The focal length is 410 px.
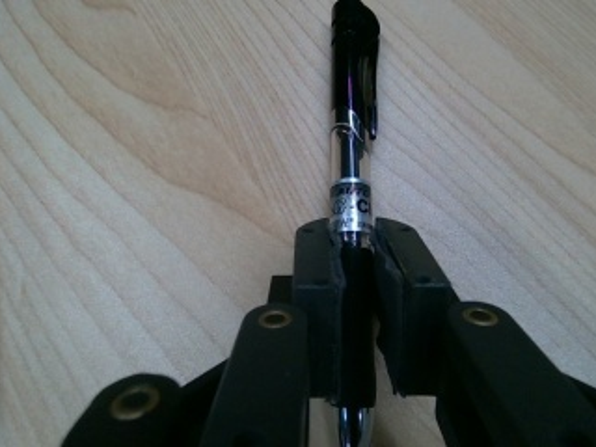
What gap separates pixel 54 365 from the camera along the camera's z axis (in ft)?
0.36

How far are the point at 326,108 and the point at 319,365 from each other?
0.09 meters

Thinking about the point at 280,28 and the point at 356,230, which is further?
the point at 280,28

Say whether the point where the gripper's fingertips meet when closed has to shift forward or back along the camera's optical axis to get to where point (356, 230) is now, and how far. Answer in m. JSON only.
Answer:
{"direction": "back", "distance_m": 0.020}

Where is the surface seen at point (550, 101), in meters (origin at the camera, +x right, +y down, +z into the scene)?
(0.083, -0.040, 0.128)

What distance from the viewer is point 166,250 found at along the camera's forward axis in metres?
0.12

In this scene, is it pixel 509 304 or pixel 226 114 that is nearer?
pixel 509 304

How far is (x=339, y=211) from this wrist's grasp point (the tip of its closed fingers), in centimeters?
2.1

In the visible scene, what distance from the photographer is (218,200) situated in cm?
12.2

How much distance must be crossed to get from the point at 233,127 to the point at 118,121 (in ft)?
0.12

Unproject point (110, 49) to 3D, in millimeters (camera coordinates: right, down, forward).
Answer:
(-65, -60, 143)

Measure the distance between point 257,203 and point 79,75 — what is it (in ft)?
0.26

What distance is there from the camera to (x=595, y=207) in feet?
0.38

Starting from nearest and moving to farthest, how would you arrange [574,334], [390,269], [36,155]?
[390,269]
[574,334]
[36,155]

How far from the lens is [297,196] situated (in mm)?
121

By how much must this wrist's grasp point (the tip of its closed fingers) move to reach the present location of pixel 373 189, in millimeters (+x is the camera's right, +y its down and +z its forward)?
(7, -16, 3)

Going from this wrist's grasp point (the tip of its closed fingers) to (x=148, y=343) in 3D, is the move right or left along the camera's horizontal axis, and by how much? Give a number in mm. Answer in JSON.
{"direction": "left", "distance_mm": 54}

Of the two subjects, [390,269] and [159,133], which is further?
[159,133]

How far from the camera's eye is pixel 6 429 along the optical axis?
4.11 inches

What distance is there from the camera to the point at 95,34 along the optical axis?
0.477 feet

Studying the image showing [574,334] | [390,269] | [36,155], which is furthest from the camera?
[36,155]

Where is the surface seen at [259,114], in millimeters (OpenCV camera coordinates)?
(-12, -35, 131)

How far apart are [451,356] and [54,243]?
111mm

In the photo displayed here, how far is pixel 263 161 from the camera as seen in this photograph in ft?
0.41

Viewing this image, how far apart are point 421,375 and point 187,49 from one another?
0.13m

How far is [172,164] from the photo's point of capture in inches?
4.99

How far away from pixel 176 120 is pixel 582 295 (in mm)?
131
